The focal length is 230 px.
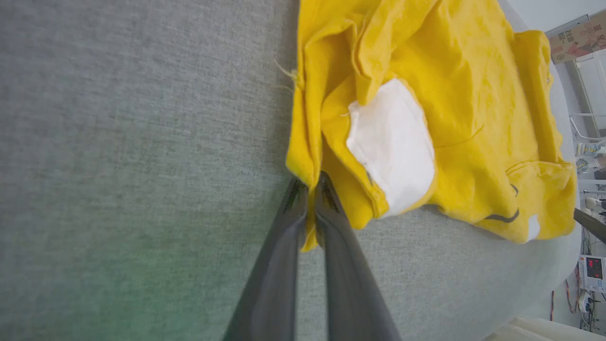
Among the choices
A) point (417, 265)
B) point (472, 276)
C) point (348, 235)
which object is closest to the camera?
point (348, 235)

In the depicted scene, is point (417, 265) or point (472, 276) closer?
point (417, 265)

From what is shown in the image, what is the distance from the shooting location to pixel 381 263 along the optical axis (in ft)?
0.42

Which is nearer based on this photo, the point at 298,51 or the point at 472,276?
the point at 298,51

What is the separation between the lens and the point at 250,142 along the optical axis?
0.315 ft

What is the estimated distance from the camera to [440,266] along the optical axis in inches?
6.17

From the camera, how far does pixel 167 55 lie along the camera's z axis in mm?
84

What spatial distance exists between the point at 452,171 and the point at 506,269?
6.37 inches

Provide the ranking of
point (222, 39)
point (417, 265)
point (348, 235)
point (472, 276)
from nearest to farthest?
1. point (348, 235)
2. point (222, 39)
3. point (417, 265)
4. point (472, 276)

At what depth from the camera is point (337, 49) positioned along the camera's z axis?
0.348ft

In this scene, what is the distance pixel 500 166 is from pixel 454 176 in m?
0.04

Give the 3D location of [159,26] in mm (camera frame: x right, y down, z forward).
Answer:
(-53, -50, 83)

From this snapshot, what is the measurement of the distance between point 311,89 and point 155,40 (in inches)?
2.40

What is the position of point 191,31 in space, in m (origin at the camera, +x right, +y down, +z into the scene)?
(-0.043, -0.051, 0.088)

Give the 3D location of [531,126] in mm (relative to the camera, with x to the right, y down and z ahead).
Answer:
(274, -42, 263)

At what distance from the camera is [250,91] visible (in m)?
0.10

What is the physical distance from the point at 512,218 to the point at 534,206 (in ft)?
0.31

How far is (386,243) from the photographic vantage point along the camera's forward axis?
0.13 metres

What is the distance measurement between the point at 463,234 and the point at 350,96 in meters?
0.15

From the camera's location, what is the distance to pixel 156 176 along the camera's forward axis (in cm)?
8.0

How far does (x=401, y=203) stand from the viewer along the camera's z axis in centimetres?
10.1

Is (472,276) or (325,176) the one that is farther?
(472,276)

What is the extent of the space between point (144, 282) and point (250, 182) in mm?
50
